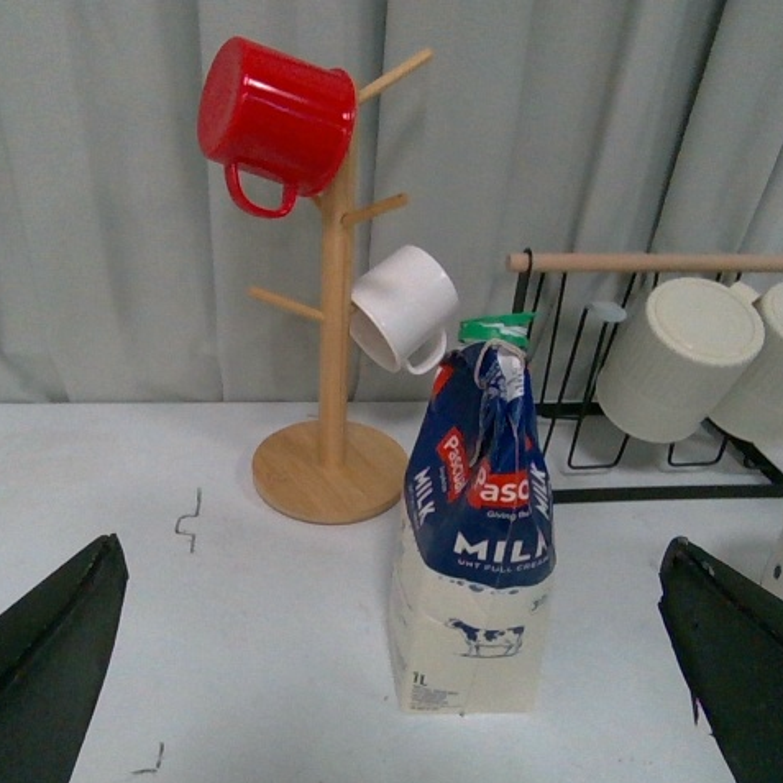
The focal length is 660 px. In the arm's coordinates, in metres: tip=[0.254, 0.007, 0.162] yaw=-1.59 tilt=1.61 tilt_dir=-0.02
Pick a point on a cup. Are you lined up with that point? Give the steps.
Cup: at (404, 302)
Where the gripper would land if it went straight down: below the image
Error right in the image ≈ 0.051 m
Error up in the image ≈ 0.347 m
Image right, in the arm's axes = (cos(yaw), sin(yaw)) = (cos(-1.59), sin(-1.59)) = (-0.019, -1.000)
Image up, in the arm's axes = (-sin(yaw), cos(yaw)) = (1.000, -0.019)
Move = error right · image right + error up · image up = 0.051 · (-0.019, -1.000) + 0.347 · (1.000, -0.019) = (0.346, -0.058) m
Target = tip + move = (0.254, 0.007) + (0.346, -0.058) = (0.600, -0.051) m
Length of the move = √(0.346² + (-0.058)²) = 0.351 m
Lined up (within 0.02 m)? 0.351 ≥ 0.02, so no
